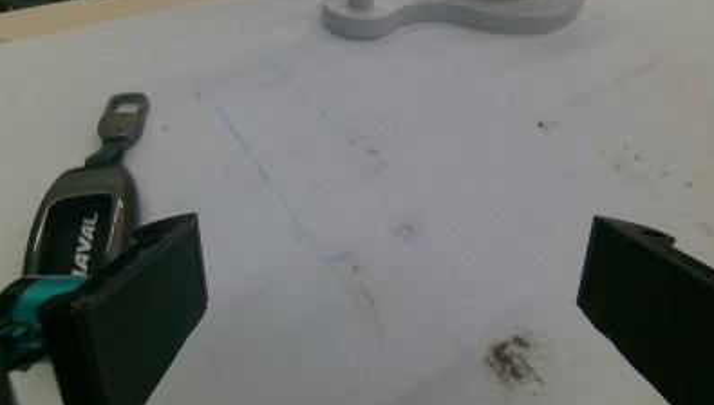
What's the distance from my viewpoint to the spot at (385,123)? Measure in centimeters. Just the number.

24.3

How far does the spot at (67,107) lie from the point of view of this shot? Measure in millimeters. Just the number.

231

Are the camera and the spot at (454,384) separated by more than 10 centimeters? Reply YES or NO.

YES

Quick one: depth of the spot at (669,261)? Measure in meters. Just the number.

0.072

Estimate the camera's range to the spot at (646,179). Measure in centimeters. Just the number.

23.0

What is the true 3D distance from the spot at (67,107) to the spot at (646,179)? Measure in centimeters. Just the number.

34.4

